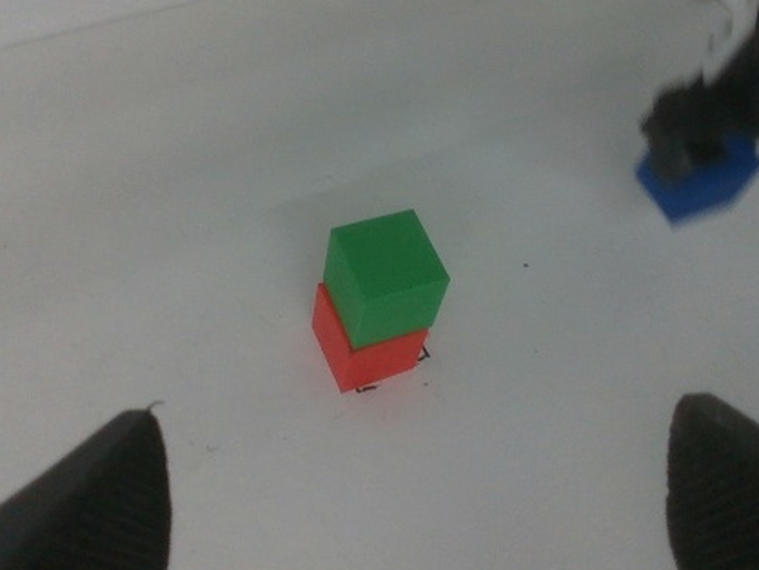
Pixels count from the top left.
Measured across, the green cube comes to 2.5in.
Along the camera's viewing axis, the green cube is 16.3in out.
